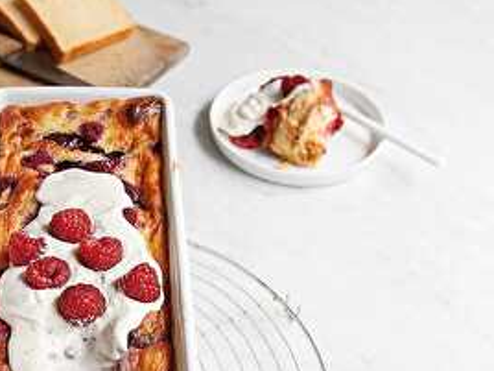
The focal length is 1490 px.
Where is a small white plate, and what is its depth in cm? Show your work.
Position in the image: (336, 154)
Edge pixels: (211, 124), (378, 146)
Size in the image = sqrt((378 - 211)^2 + (146 - 124)^2) = 168 px
Real size ≈ 14.5 cm
Depth = focal length * real size / size in the image = 1490 * 14.5 / 168 = 128.6 cm
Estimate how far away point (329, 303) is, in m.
1.181
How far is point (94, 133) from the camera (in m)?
1.078
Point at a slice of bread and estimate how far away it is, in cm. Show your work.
Position in the image: (76, 13)
Edge pixels: (21, 2), (135, 26)
Size in the image = sqrt((135 - 21)^2 + (26 - 2)^2) = 116 px
Real size ≈ 10.2 cm
Depth = focal length * real size / size in the image = 1490 * 10.2 / 116 = 131.0 cm
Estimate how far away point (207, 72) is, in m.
1.359
